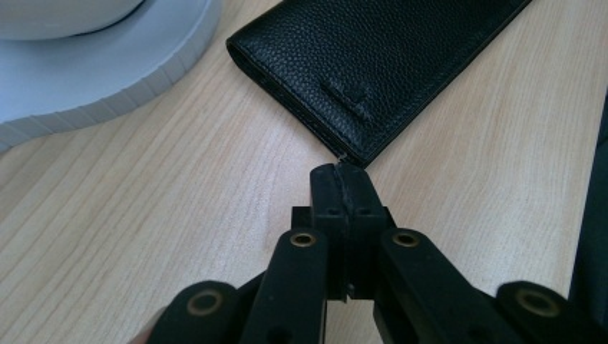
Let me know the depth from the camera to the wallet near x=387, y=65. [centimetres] 15.5 centimetres
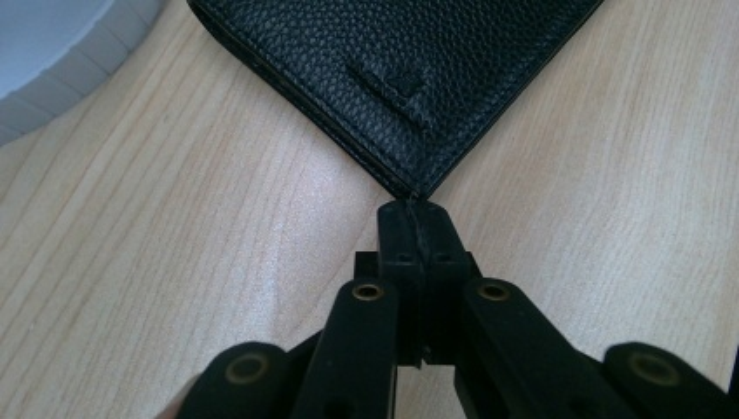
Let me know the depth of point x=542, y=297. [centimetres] 11.4 centimetres
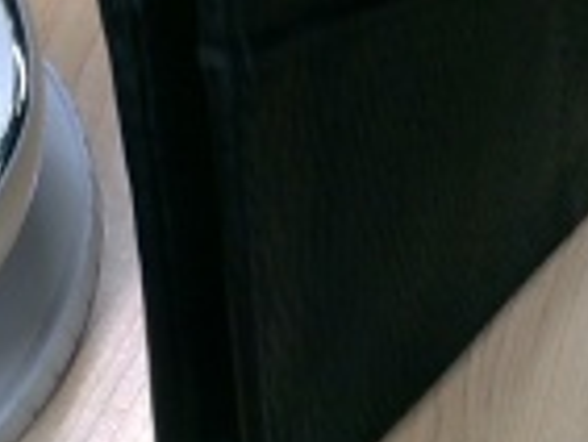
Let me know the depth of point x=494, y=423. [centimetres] 22.6 centimetres
